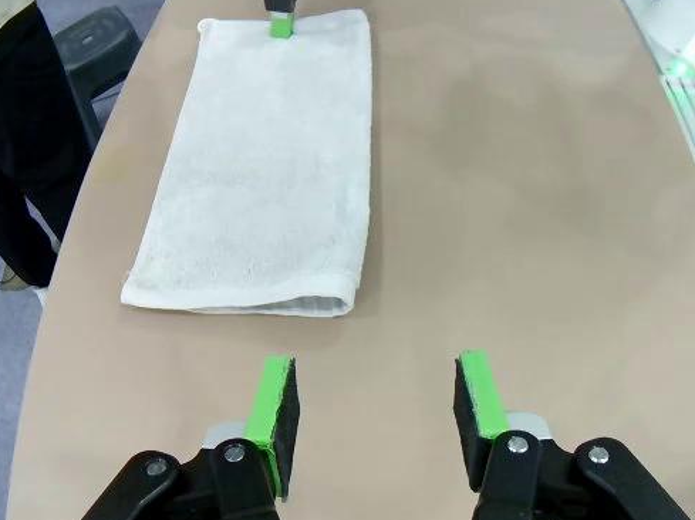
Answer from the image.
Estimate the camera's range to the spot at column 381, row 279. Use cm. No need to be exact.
39 centimeters or so.

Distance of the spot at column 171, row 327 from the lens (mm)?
It's 375 millimeters away.

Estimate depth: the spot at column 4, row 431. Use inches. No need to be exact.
Roughly 47 inches from the viewpoint.

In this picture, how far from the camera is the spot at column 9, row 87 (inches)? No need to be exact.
25 inches.

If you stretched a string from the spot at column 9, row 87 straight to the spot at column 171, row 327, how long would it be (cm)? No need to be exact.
Somewhere around 54 centimeters.

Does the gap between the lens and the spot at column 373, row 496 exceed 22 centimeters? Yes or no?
Yes

